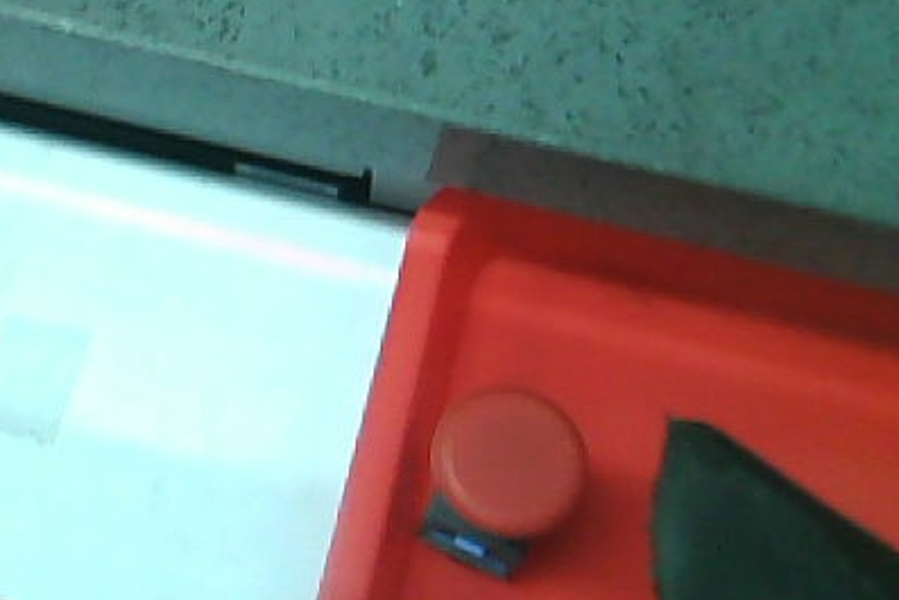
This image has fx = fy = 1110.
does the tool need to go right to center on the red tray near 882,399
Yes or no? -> yes
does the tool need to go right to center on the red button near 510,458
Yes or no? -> yes
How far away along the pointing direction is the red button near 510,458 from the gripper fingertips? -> 144 mm
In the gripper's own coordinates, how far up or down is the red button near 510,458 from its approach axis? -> down by 84 mm
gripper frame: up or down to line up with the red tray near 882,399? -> down
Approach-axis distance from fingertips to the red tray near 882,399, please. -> 218 mm
